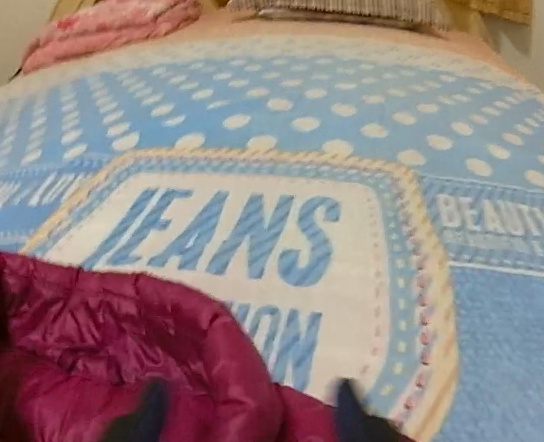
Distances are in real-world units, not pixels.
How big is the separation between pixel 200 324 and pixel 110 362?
0.07 m

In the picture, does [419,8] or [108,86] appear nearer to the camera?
[108,86]

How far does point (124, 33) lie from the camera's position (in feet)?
3.04

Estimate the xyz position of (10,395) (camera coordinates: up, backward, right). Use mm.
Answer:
(-84, -137, -136)

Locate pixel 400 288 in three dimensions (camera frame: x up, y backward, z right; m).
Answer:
(-0.039, -0.211, 0.079)

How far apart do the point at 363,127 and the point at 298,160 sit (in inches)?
4.11

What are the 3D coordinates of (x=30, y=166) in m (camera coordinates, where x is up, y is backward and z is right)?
(0.080, -0.374, -0.289)

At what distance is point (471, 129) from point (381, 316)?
31.6 centimetres

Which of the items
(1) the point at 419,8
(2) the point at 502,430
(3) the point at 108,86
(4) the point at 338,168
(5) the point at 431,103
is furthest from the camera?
(1) the point at 419,8

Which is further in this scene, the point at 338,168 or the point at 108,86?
the point at 108,86

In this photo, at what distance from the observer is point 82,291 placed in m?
0.17

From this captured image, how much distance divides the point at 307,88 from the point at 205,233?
0.30m

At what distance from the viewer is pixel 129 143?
0.38 metres

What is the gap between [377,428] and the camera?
0.247 ft

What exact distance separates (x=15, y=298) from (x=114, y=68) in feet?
2.23

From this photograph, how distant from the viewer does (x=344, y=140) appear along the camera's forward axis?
358 millimetres

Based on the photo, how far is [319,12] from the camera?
94.3 cm

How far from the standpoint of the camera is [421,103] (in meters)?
0.45

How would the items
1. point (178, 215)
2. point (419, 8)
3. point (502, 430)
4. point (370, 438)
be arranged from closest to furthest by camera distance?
point (370, 438), point (502, 430), point (178, 215), point (419, 8)

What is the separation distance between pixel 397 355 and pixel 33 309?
20.6 centimetres

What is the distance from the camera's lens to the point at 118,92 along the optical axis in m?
0.54

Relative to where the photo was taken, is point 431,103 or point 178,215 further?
point 431,103

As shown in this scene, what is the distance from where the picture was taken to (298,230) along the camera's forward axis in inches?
10.04
